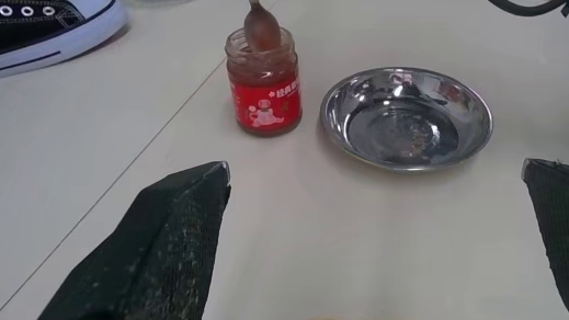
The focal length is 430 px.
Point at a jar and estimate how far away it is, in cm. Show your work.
Position in the image: (264, 78)
Endpoints: (230, 84), (297, 79)
Size in the image = √((297 - 230)² + (84 - 79)²) = 67 px
Physical size ≈ 5.3 cm
Distance = focal length × physical size / size in the image = 430 × 5.3 / 67 = 34.0 cm
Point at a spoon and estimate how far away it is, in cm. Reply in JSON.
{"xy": [261, 29], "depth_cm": 32.2}
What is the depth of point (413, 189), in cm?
32.1
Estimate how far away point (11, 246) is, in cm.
28.6
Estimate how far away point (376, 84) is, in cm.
39.6
